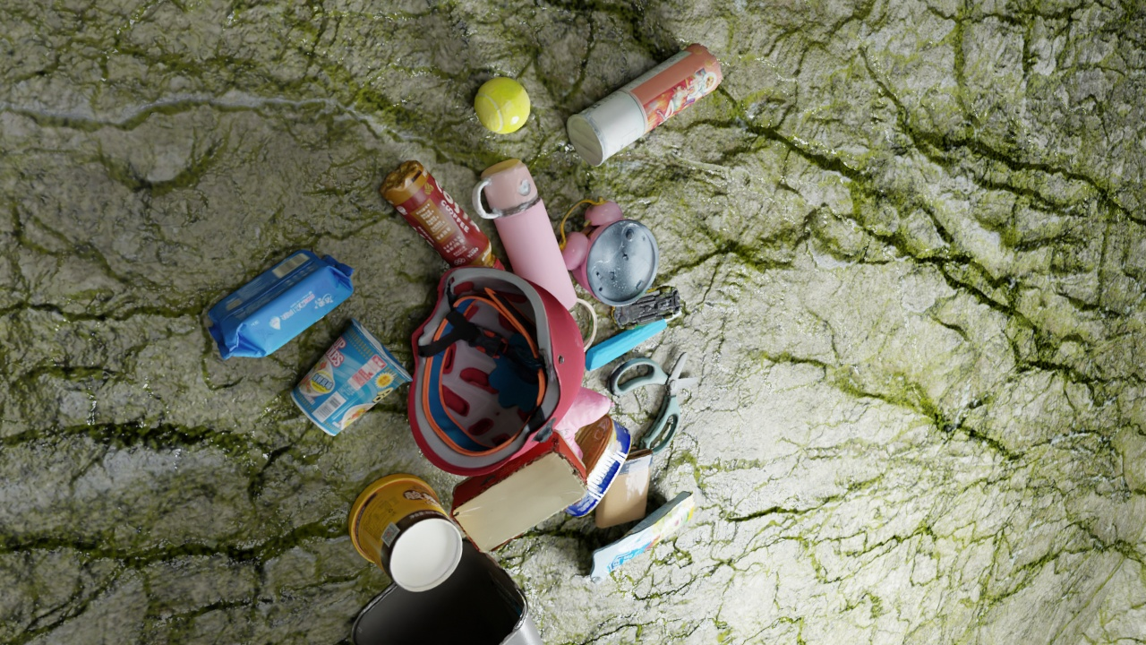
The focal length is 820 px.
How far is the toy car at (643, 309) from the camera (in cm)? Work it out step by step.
Endpoints: (613, 317), (680, 299)
Real size: about 10.0 cm
Size in pixels = sqrt((680 - 613)^2 + (317 - 299)^2) = 69 px
Depth = focal length * real size / size in pixels = 820 * 10.0 / 69 = 118.8 cm
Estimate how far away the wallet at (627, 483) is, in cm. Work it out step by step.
Endpoints: (650, 449), (598, 527)
Real size: about 14.0 cm
Size in pixels = sqrt((650 - 598)^2 + (527 - 449)^2) = 94 px
Depth = focal length * real size / size in pixels = 820 * 14.0 / 94 = 122.1 cm
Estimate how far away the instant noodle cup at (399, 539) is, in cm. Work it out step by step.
Endpoints: (369, 484), (440, 584)
Real size: about 15.0 cm
Size in pixels = sqrt((440 - 369)^2 + (584 - 484)^2) = 123 px
Depth = focal length * real size / size in pixels = 820 * 15.0 / 123 = 100.0 cm
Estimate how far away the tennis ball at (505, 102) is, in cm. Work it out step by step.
Endpoints: (502, 76), (503, 134)
Real size: about 6.8 cm
Size in pixels = sqrt((503 - 502)^2 + (134 - 76)^2) = 58 px
Depth = focal length * real size / size in pixels = 820 * 6.8 / 58 = 96.1 cm
